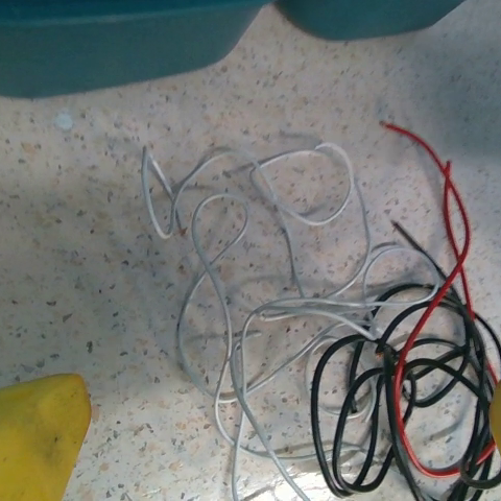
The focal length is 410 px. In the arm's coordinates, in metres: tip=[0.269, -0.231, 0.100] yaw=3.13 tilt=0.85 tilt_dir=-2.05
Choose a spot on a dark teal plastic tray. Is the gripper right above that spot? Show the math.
Dark teal plastic tray: pixel (332, 20)
Spot straight below the gripper: (193, 381)
Error right in the image ≈ 0.056 m
Error up in the image ≈ 0.186 m
Image right, in the arm's axes = (cos(yaw), sin(yaw)) = (cos(3.13), sin(3.13)) = (-1.000, 0.012)
Image up, in the arm's axes = (-sin(yaw), cos(yaw)) = (-0.012, -1.000)
Move = error right × image right + error up × image up = 0.056 × (-1.000, 0.012) + 0.186 × (-0.012, -1.000) = (-0.058, -0.185) m
Target = tip + move = (0.269, -0.231) + (-0.058, -0.185) = (0.211, -0.416) m
Length of the move = √((-0.058)² + (-0.185)²) = 0.194 m
Lined up (within 0.02 m)? 0.194 ≥ 0.02, so no
